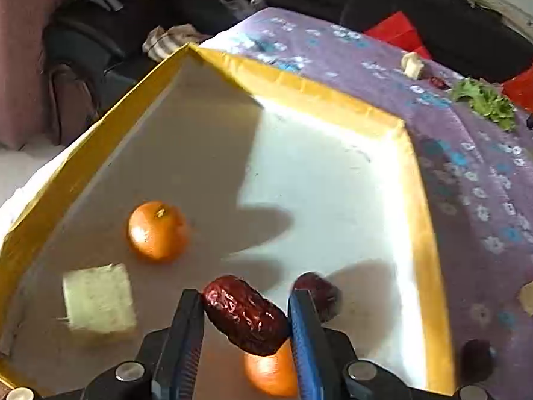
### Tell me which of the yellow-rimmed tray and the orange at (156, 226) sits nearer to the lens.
Of the yellow-rimmed tray and the orange at (156, 226), the shallower in depth is the orange.

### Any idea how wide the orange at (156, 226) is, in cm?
The width across the orange at (156, 226) works out to 3.5 cm.

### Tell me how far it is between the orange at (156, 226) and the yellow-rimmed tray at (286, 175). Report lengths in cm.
Taking depth into account, the orange at (156, 226) and the yellow-rimmed tray at (286, 175) are 13.4 cm apart.

